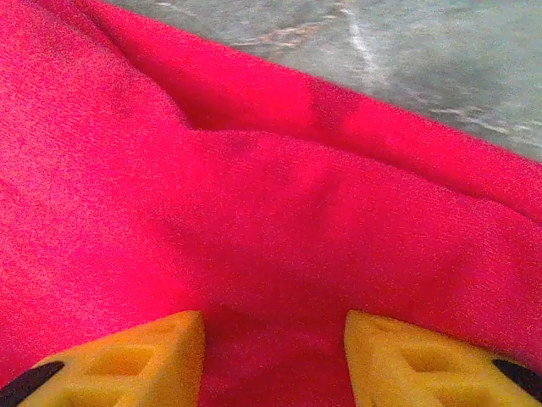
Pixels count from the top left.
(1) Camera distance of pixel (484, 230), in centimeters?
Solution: 7.4 cm from the camera.
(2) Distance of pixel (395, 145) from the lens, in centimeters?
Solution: Roughly 8.1 cm.
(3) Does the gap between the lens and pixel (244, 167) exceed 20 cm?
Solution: No.
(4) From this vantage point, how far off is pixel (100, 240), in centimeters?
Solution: Pixel (100, 240) sits about 10.4 cm away.
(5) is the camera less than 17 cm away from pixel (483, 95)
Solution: Yes.
